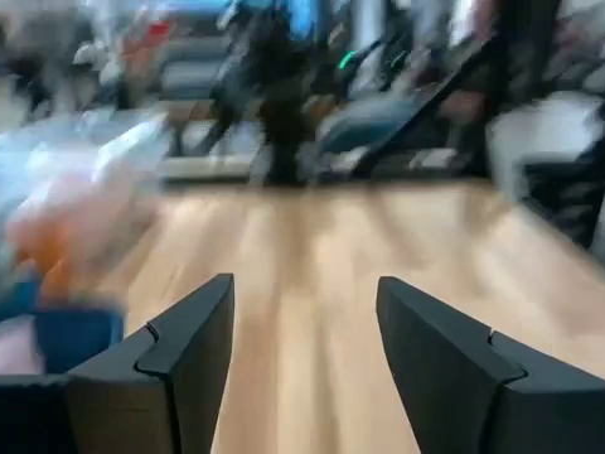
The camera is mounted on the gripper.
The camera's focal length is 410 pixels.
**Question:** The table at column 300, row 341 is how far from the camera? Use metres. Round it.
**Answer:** Approx. 0.37 m

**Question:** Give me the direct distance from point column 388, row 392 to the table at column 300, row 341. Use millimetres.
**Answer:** Approx. 91 mm

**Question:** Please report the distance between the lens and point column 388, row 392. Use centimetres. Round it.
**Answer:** Approx. 32 cm

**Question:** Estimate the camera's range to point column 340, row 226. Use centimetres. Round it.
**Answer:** Approx. 59 cm

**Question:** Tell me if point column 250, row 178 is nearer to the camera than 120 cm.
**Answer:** Yes

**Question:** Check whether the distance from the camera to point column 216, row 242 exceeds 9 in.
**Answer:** Yes

